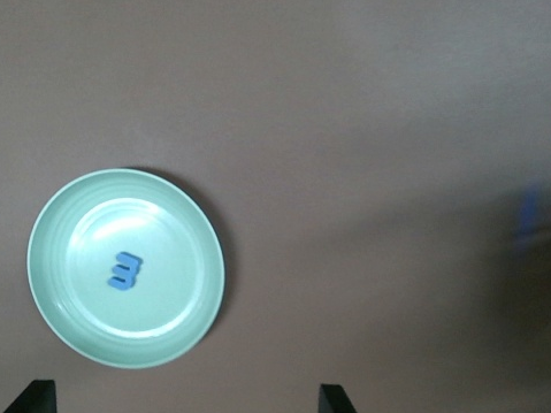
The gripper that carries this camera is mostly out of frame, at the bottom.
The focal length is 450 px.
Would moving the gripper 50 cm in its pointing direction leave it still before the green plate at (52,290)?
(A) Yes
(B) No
B
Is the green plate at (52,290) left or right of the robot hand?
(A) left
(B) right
A
